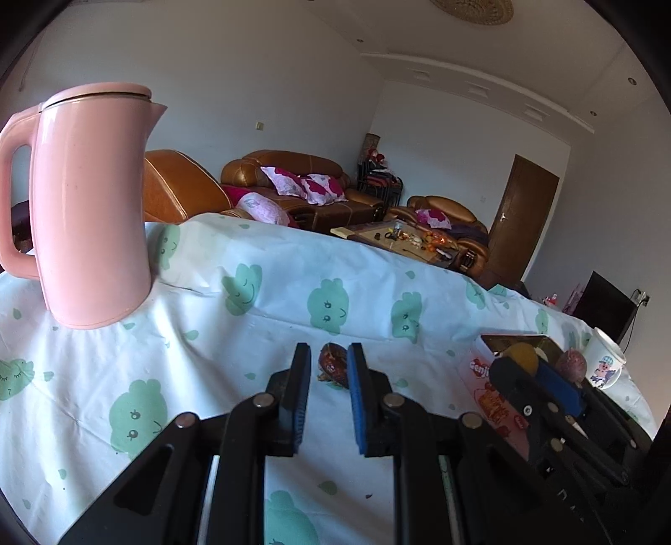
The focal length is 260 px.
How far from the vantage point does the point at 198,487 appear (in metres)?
0.05

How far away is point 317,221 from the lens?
2.28 meters

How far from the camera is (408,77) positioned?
3.17 m

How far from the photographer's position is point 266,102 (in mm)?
2176

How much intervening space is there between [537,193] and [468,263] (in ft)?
6.67

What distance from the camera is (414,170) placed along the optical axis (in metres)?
3.91

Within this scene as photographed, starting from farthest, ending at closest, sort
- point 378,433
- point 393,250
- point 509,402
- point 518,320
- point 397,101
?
point 397,101
point 393,250
point 518,320
point 509,402
point 378,433

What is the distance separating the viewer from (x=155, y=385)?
14.4 centimetres

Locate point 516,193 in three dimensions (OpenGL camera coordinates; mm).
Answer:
(3099, 1535, -3186)

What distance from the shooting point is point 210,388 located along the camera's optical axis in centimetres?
16.0

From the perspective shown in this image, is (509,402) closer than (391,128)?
Yes

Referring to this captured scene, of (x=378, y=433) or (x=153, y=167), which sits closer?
(x=378, y=433)

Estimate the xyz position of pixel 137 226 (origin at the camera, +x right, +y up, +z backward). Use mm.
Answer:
(-187, 59, -197)

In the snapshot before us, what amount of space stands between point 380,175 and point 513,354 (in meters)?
4.13

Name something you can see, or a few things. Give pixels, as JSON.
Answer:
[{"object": "tall pink plastic kettle", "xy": [90, 206]}]

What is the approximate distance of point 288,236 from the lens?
297 mm

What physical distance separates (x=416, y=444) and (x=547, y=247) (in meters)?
4.53

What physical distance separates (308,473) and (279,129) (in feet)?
10.33
